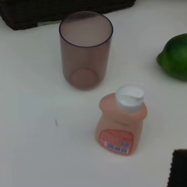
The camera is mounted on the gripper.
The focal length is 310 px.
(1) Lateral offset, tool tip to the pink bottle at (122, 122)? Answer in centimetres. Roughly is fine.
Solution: right: 6 cm
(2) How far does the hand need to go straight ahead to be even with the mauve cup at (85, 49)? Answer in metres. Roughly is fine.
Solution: 0.26 m
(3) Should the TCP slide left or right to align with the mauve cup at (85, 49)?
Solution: right
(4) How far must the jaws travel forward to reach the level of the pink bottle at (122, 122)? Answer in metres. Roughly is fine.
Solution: 0.19 m
